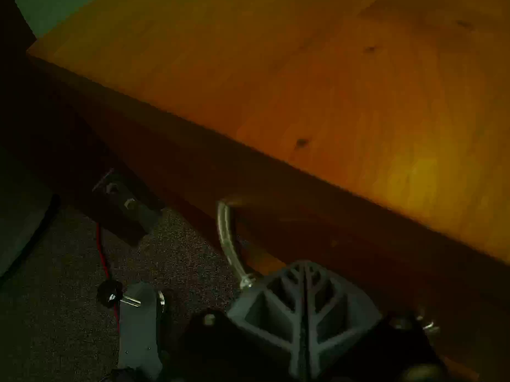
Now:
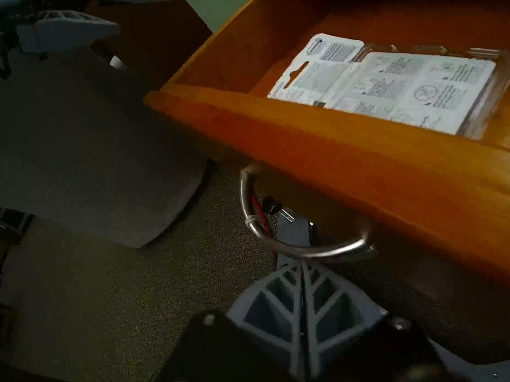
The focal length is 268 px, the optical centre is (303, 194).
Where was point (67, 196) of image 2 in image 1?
out of view
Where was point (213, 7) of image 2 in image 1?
hidden
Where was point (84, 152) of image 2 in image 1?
out of view
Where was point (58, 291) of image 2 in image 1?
out of view
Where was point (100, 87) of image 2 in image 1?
out of view
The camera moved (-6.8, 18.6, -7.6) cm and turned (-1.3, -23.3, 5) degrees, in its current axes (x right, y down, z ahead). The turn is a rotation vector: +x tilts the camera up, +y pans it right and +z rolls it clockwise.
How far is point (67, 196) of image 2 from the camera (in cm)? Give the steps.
Same point in image 1: out of view, so can't triangulate
Estimated depth ≈ 86.5 cm
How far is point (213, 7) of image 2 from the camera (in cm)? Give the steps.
Same point in image 1: hidden, so can't triangulate
Estimated depth ≈ 63.6 cm
